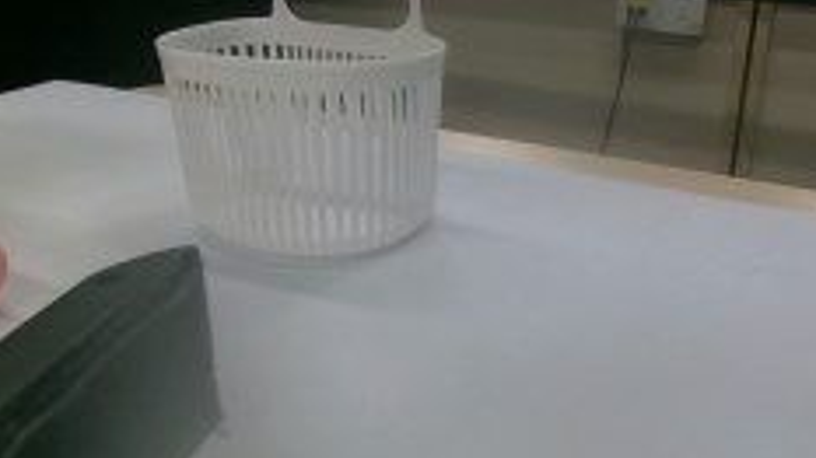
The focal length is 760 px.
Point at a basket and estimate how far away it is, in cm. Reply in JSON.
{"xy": [306, 131], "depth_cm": 32.8}
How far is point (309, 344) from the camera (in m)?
0.293
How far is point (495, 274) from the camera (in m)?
0.350
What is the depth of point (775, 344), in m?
0.299
